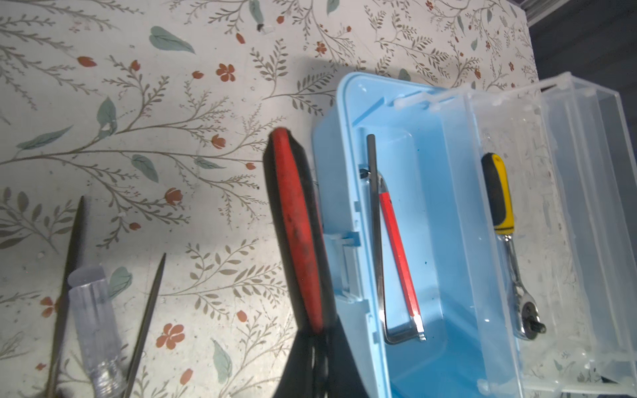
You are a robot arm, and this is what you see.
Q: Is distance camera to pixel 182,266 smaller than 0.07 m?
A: no
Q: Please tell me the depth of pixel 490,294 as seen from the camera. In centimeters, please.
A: 17
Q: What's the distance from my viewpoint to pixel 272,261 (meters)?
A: 0.19
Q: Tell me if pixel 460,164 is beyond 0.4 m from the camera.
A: no
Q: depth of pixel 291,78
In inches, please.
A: 9
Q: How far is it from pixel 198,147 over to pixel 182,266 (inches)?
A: 3
